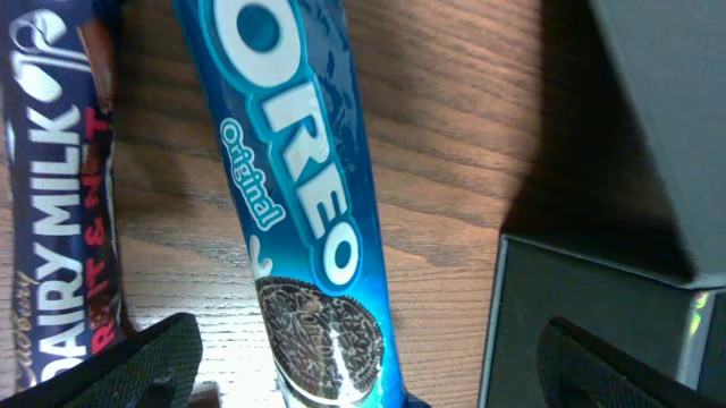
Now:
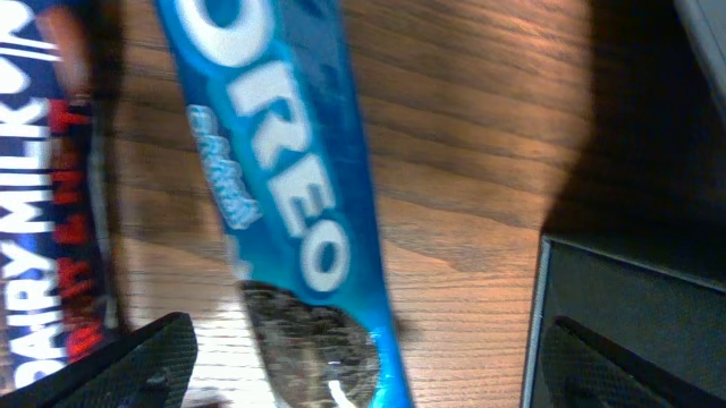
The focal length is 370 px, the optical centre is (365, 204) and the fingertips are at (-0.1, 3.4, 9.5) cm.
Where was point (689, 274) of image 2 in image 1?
[620, 265]
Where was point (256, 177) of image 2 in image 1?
[286, 184]
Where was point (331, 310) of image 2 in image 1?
[347, 300]
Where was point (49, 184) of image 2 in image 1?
[77, 188]
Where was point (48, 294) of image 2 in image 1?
[73, 294]
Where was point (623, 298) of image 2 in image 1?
[569, 285]
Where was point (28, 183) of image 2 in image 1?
[60, 187]
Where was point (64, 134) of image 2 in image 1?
[91, 140]
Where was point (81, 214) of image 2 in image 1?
[101, 217]
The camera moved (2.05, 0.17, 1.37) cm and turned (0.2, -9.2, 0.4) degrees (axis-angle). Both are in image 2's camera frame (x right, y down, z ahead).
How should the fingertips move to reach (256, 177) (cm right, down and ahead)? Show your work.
Match in image 1: (286, 184)
Lens distortion: small
With the camera's turn undone = (286, 184) rotated by (-0.2, 9.2, -0.4) degrees = (346, 186)
Disparity in x = 346 - 256 = 90 px
Pixels from centre = 346 - 365 = -19 px
Depth = (focal length * move right - pixels from centre * move ahead) / disparity = (370 * 2.05 - (-19) * 1.37) / 90 = (758.5 - (-26.03)) / 90 = 784.53 / 90 = 8.7 cm
Right of the camera = (x - centre x) * depth / focal length = (256 - 365) * 8.7 / 370 = -2.6 cm
Down from the camera = (y - centre y) * depth / focal length = (177 - 204) * 8.7 / 370 = -0.6 cm
Offset = (right, down, depth) - fingertips = (-2.6, -0.6, 8.7) - (-0.1, 3.4, 9.5) = (-2.5, -4.0, -0.8) cm
Between the fingers? no
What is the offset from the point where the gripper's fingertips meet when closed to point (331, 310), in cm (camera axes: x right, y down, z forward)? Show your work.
Match in image 1: (347, 300)
Lens distortion: small
With the camera's turn undone = (347, 300) rotated by (-0.2, 9.2, -0.4) degrees = (407, 302)
Disparity in x = 407 - 331 = 76 px
Pixels from centre = 407 - 365 = 42 px
Depth = (focal length * move right - pixels from centre * move ahead) / disparity = (370 * 2.05 - 42 * 1.37) / 76 = (758.5 - 57.54) / 76 = 700.96 / 76 = 9.2 cm
Right of the camera = (x - centre x) * depth / focal length = (331 - 365) * 9.2 / 370 = -0.8 cm
Down from the camera = (y - centre y) * depth / focal length = (310 - 204) * 9.2 / 370 = 2.6 cm
Offset = (right, down, depth) - fingertips = (-0.8, 2.6, 9.2) - (-0.1, 3.4, 9.5) = (-0.7, -0.8, -0.3) cm
Between the fingers? yes
